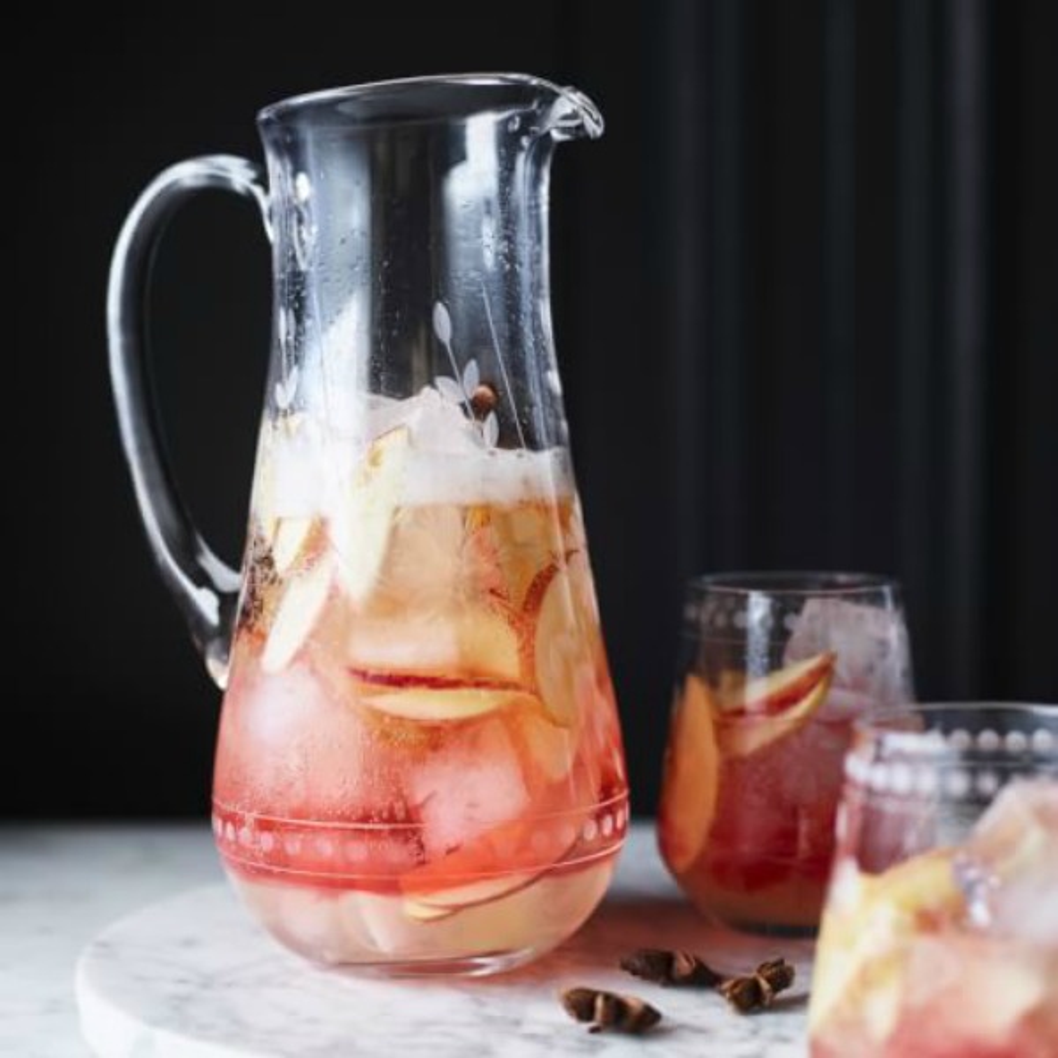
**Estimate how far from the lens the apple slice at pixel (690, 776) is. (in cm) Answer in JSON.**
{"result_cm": 98.0}

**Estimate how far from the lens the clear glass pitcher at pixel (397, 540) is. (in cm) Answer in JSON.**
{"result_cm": 87.8}

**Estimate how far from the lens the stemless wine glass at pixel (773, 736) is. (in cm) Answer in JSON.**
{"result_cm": 96.2}

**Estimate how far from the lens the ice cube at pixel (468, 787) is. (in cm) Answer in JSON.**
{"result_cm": 87.4}

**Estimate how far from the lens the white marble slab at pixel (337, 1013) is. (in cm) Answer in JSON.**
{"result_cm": 87.6}

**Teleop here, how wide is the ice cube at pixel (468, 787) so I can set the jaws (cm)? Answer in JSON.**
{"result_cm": 4.0}

